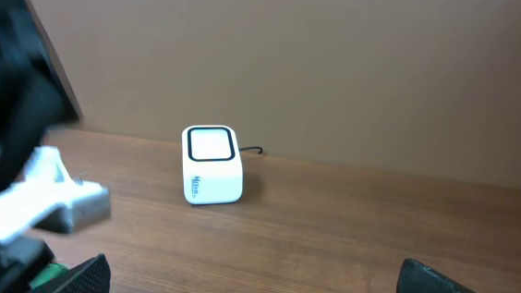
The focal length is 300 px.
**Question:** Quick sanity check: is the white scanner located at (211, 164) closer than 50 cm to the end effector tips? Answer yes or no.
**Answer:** Yes.

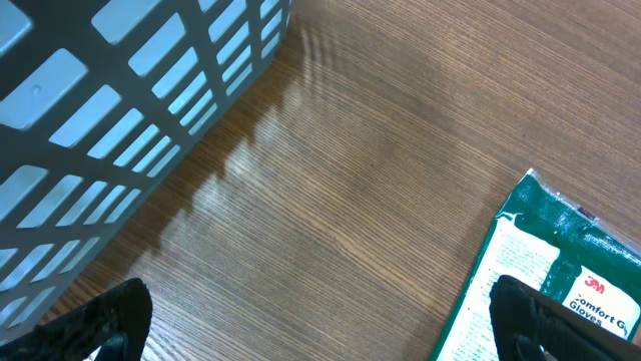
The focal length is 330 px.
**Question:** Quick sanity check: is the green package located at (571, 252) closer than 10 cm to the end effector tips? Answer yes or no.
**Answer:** No.

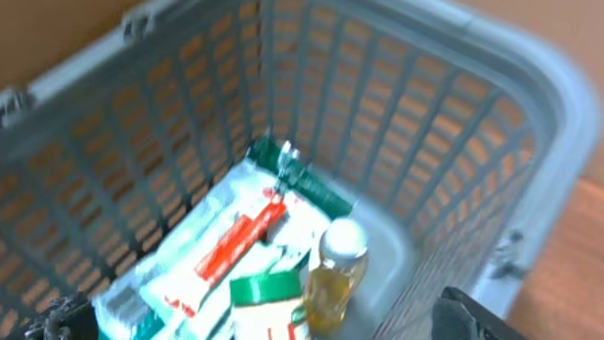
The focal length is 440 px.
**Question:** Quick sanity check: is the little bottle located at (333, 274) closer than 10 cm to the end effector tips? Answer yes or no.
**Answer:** No.

